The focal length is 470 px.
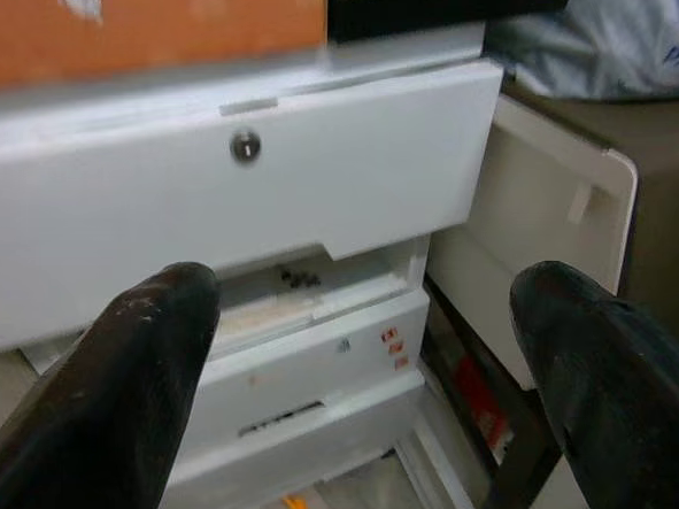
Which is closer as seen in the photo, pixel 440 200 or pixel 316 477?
pixel 440 200

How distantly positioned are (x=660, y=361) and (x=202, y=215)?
0.287 metres

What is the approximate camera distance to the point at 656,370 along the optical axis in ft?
0.204

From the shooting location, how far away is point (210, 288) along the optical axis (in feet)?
0.313

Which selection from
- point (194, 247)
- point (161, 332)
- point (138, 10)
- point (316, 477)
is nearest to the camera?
point (161, 332)

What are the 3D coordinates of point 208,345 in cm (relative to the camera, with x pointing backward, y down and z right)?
(-9.5, 1.8, -2.7)

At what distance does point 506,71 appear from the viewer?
0.405 m

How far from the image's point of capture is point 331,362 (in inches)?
19.52

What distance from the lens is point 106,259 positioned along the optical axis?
30.7 cm

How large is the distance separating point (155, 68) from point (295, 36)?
83mm

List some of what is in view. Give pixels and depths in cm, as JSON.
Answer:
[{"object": "white drawers", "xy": [254, 205], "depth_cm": 32.4}]

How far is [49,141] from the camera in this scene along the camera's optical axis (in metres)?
0.259

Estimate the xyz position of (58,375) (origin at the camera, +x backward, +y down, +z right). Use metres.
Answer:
(-0.061, 0.016, -0.037)

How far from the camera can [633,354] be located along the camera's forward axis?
0.214 ft

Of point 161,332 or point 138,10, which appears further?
point 138,10

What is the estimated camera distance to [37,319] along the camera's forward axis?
0.319 m

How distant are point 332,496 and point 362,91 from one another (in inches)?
27.72

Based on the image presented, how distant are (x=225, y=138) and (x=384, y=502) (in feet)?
2.321
